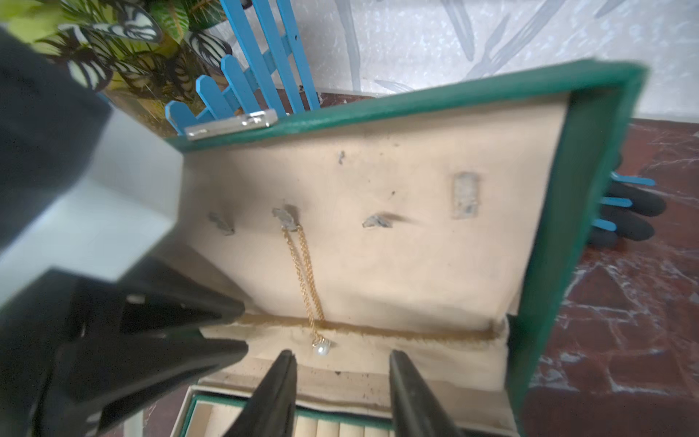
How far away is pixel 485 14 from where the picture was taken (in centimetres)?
33.7

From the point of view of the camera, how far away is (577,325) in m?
0.208

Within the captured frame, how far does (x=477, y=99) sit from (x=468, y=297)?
0.093 m

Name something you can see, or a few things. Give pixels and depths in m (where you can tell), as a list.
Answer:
- jewelry chain (308, 266)
- hook (288, 219): 0.120 m
- jewelry box (548, 246): 0.100 m

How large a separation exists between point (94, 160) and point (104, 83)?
0.784 ft

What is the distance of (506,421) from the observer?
14.1 cm

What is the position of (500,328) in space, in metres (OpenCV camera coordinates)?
(0.084, 0.053, 0.129)

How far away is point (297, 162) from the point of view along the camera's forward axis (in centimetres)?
10.8

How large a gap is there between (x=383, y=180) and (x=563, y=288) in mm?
82

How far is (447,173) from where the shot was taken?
10.0 centimetres

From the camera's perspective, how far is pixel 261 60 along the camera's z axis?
11.25 inches

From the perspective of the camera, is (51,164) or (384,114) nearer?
(51,164)

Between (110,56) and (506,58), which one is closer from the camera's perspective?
(110,56)

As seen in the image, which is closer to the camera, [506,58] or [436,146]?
[436,146]

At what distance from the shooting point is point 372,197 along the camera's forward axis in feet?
0.364

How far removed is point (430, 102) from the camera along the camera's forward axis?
3.15 inches

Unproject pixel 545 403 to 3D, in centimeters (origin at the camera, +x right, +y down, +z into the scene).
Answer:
(15.6, 12.9, 18.6)

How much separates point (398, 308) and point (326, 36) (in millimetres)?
496
